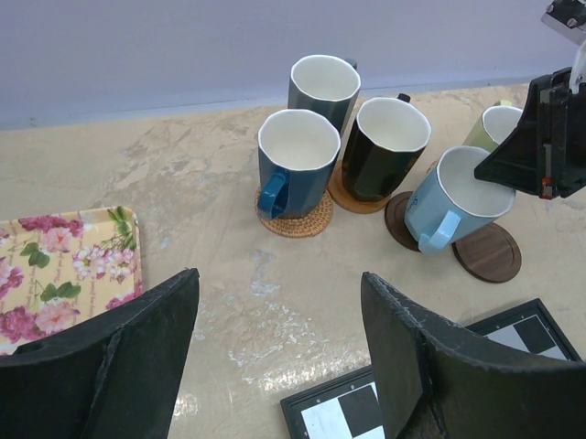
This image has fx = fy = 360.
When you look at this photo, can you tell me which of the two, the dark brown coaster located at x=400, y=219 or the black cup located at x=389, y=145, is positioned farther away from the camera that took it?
The dark brown coaster.
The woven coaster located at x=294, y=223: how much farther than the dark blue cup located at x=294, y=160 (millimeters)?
That's about 86 millimetres.
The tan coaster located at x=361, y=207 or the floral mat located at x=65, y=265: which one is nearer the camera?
Closer: the floral mat
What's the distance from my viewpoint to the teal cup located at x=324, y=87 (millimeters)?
It's about 426 millimetres away.
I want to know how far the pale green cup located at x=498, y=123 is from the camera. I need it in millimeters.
It's roughly 426 millimetres from the lens.
